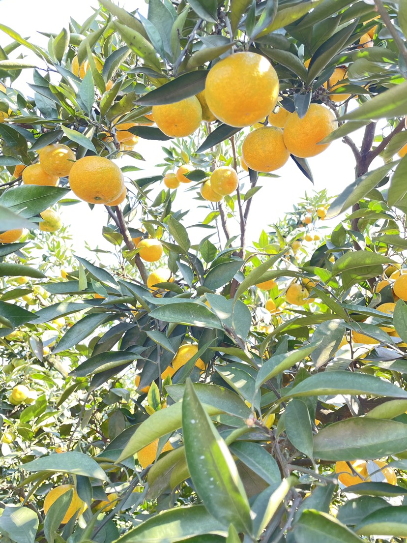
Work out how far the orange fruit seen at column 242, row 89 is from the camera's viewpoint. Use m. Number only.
0.498

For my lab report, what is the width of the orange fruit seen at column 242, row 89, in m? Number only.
0.066

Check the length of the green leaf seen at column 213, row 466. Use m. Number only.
0.093

